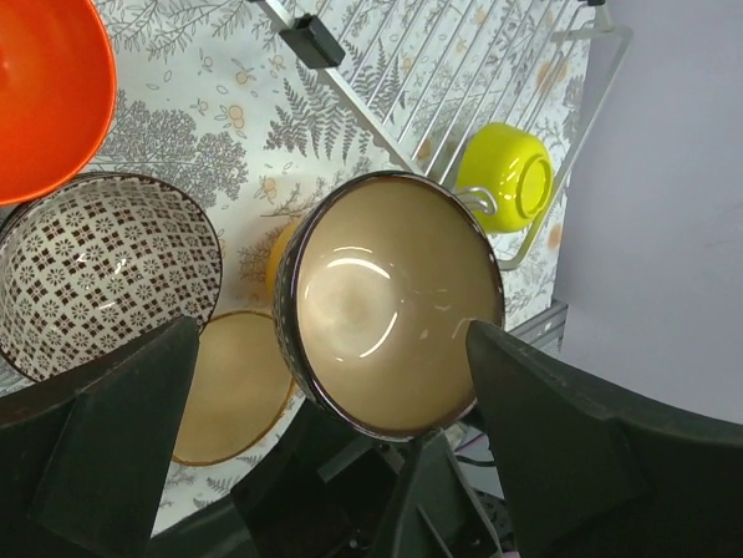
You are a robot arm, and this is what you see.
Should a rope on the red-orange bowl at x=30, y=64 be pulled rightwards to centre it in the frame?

yes

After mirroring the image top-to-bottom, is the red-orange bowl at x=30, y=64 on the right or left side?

left

